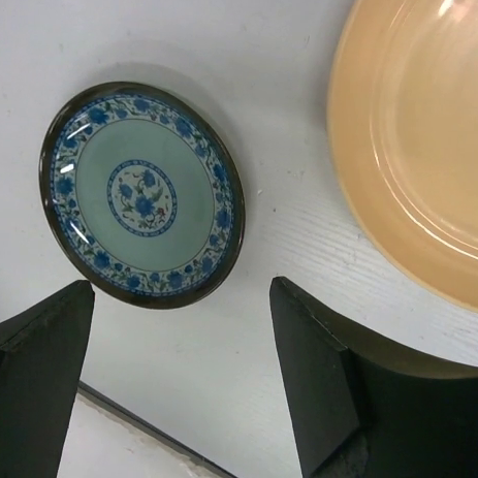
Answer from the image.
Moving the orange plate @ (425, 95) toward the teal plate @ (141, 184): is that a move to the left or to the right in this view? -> left
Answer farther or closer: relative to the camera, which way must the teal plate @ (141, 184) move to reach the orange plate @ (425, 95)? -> closer
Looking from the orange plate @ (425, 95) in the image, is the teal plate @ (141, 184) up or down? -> down
